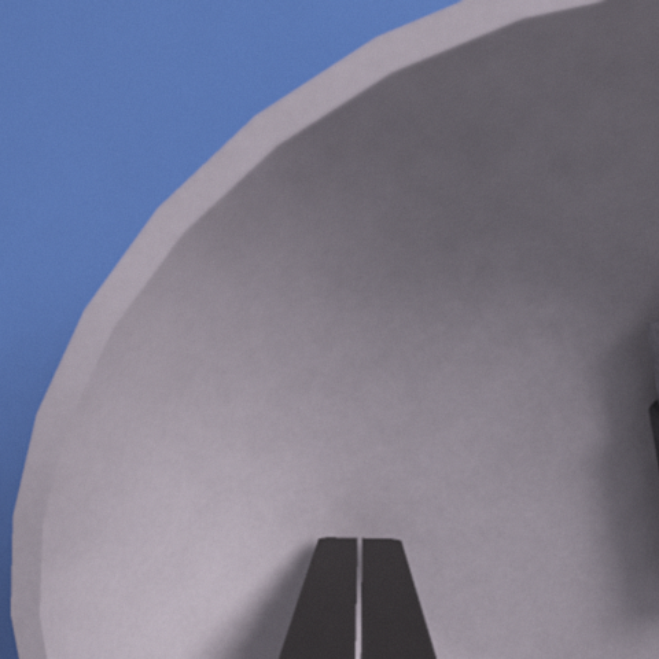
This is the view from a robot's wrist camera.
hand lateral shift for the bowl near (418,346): 0.008 metres right
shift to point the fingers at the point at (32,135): 0.043 metres left / 0.058 metres up
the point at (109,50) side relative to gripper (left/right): left
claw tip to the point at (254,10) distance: 0.074 metres
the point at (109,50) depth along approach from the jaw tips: 0.005 metres
